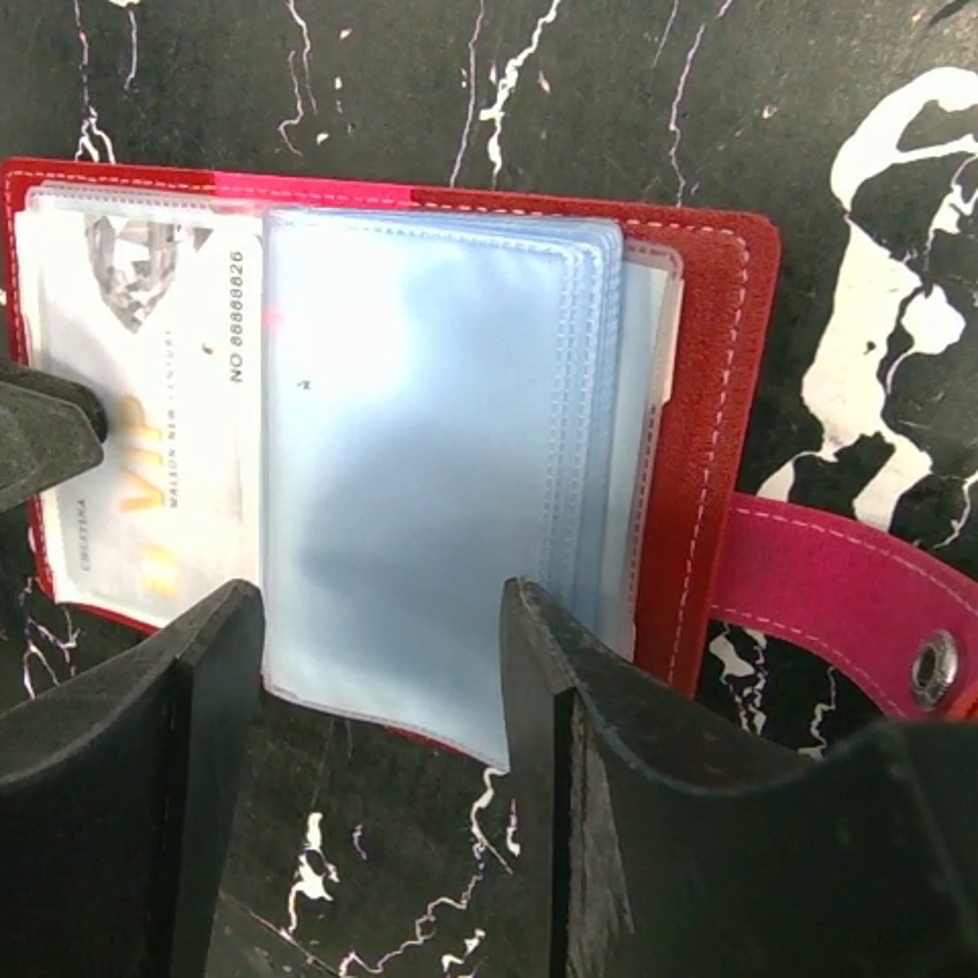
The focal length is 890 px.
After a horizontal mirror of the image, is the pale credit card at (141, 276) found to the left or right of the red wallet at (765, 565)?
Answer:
right
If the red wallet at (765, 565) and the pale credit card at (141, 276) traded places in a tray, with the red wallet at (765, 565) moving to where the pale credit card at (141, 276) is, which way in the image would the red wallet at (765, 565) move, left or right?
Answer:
left
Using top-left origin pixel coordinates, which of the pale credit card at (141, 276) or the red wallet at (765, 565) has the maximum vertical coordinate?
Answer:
the red wallet
